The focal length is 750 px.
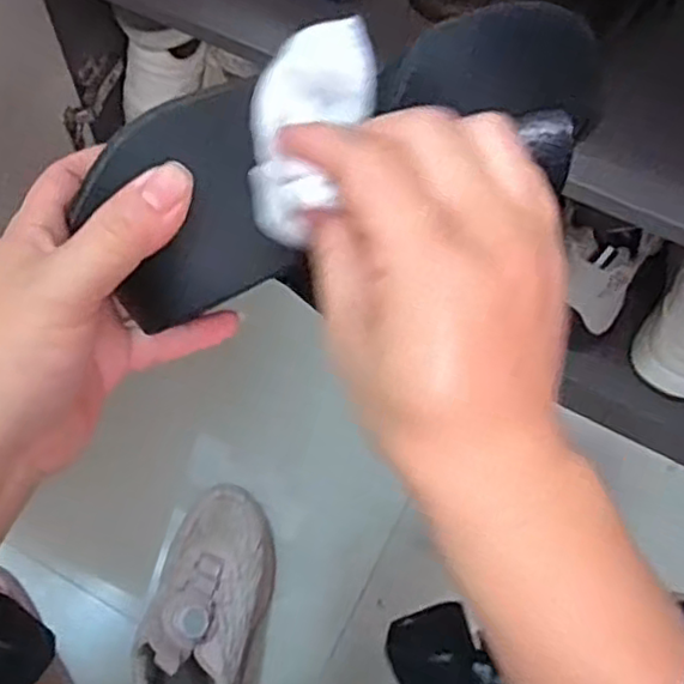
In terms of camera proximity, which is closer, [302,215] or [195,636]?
[302,215]

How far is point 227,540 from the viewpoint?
0.72 meters

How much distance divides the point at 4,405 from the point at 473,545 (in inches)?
6.12

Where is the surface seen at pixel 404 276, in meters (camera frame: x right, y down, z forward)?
(0.017, -0.018, 0.212)

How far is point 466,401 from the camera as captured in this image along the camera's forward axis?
0.22m

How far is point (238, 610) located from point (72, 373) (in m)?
0.50

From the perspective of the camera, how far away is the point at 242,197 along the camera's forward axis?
10.14 inches

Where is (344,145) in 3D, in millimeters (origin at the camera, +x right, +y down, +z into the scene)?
(0, -58, 225)

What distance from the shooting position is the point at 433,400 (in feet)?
0.72

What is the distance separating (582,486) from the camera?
0.24 metres

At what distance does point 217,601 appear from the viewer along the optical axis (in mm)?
683

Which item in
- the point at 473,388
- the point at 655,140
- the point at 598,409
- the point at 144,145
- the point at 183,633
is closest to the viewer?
the point at 473,388

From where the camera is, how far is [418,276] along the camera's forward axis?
211mm

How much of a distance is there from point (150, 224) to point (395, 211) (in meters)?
0.08

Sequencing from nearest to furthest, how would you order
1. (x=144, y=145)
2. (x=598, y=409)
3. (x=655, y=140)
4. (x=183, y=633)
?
(x=144, y=145) < (x=183, y=633) < (x=655, y=140) < (x=598, y=409)

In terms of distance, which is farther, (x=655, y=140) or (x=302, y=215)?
(x=655, y=140)

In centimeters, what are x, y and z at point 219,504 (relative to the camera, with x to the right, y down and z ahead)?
(-12.2, 16.3, 73.9)

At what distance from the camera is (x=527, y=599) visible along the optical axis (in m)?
0.24

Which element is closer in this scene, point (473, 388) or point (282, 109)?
point (473, 388)

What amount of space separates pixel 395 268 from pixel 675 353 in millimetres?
622

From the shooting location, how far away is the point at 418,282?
21.1 cm

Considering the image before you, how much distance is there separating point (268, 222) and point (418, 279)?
0.07 m

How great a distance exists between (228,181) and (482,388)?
11.0cm
